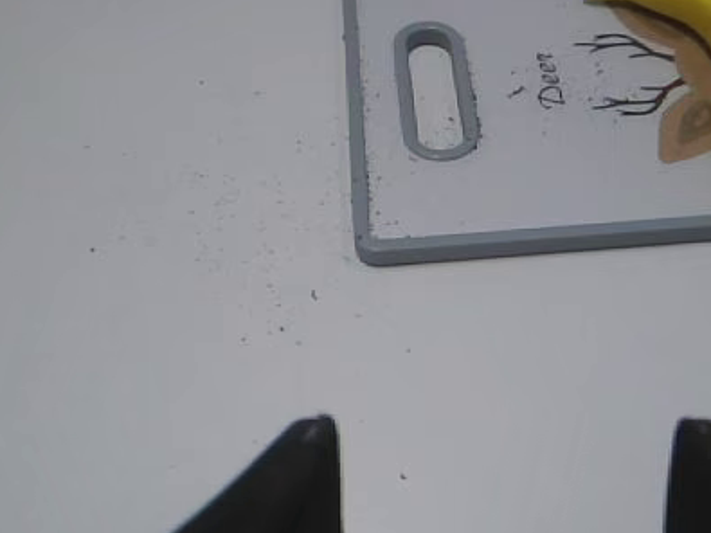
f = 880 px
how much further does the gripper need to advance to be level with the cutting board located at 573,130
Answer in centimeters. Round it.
36
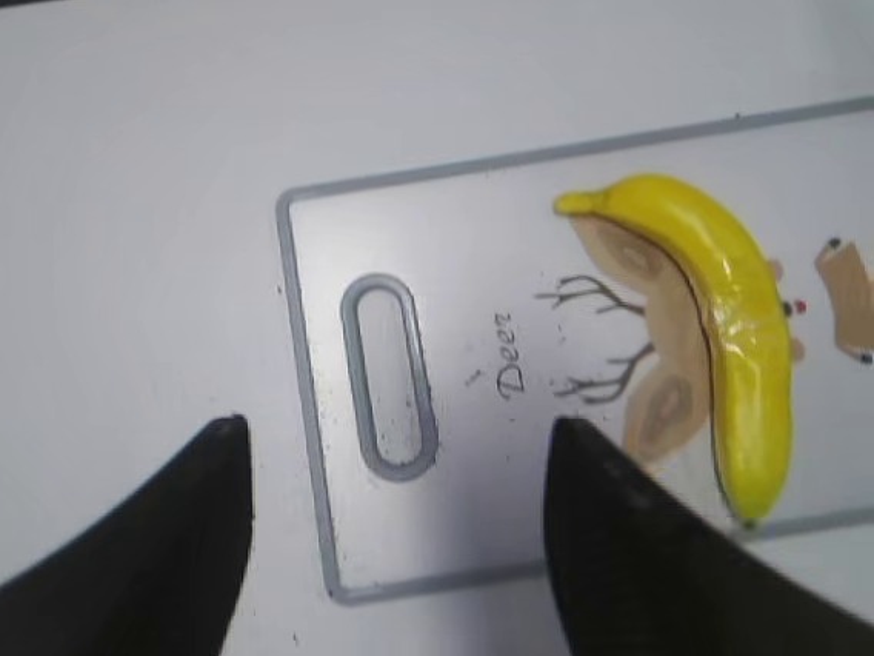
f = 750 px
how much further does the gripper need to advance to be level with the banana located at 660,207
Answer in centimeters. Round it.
26
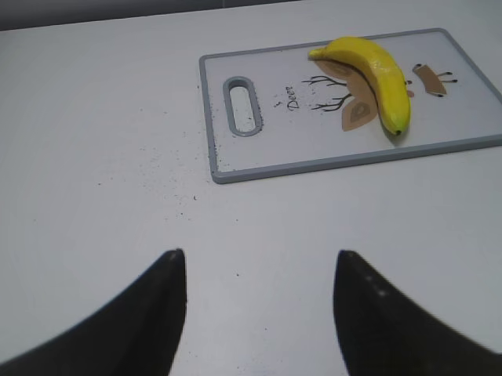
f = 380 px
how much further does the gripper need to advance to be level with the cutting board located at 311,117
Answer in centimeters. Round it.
36
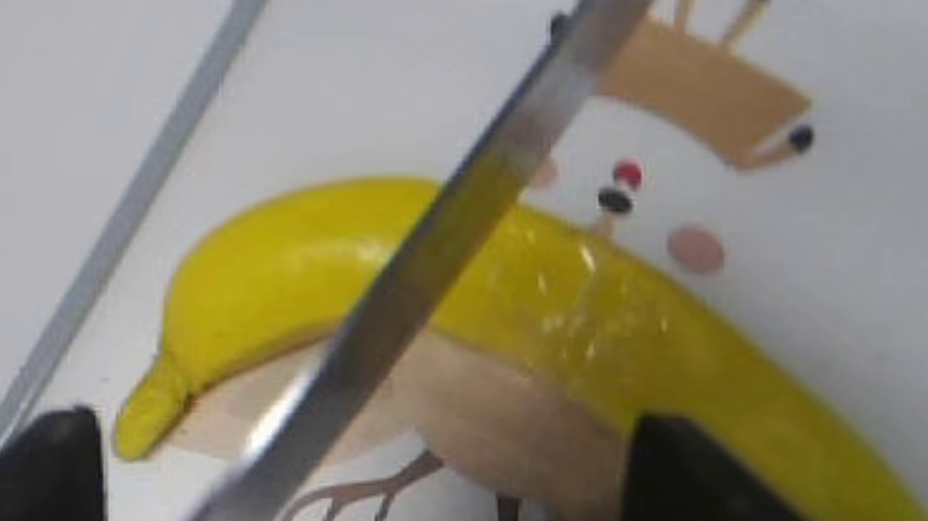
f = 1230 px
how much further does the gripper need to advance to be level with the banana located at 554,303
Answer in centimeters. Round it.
14
